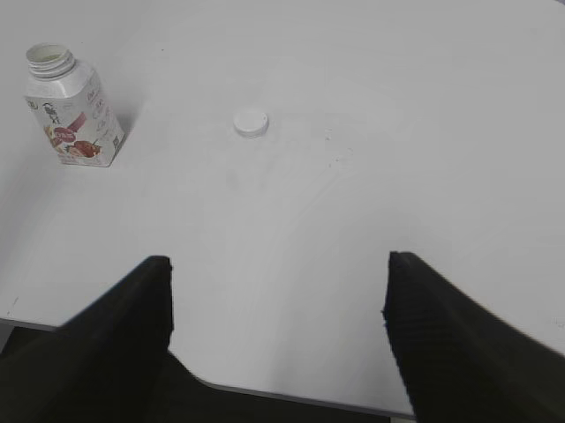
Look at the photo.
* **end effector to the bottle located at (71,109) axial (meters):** 0.305
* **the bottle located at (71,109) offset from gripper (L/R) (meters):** left by 0.187
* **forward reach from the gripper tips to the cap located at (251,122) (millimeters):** 380
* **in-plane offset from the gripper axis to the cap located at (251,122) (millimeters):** left by 26 / down by 54
